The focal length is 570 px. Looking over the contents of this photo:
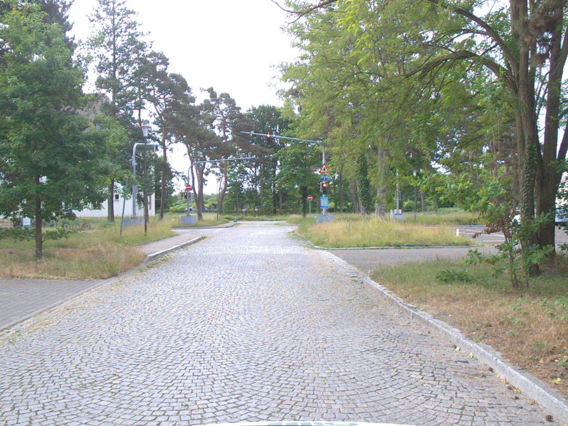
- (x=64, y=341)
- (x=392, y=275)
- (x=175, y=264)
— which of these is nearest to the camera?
(x=64, y=341)

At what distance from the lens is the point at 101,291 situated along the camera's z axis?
40.3ft

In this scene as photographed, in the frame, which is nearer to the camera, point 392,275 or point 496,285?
point 496,285

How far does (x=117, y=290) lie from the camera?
1208 centimetres

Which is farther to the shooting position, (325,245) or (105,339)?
(325,245)

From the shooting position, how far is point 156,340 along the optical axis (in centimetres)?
690

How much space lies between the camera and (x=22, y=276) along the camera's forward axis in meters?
14.1

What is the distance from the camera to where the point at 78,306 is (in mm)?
10332

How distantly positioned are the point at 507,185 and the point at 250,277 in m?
6.14

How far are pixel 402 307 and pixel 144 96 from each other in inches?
2051

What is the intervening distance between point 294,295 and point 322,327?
2900 millimetres

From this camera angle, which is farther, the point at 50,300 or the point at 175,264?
the point at 175,264

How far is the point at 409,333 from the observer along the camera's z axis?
24.1ft

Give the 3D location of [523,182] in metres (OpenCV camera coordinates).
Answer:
(4.68, -0.57, 11.22)

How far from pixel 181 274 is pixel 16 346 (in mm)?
7752

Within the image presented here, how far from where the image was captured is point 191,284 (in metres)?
12.5

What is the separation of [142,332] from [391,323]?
139 inches

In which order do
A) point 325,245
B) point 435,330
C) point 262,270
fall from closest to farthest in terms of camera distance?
point 435,330, point 262,270, point 325,245

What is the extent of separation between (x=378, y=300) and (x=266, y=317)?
9.56ft

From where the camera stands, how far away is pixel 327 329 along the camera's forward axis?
772 centimetres

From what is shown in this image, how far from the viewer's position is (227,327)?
7783 millimetres

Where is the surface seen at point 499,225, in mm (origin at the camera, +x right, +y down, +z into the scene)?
(3736, 207, 9953)

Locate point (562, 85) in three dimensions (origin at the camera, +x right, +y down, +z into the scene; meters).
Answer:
(6.53, -2.86, 13.45)
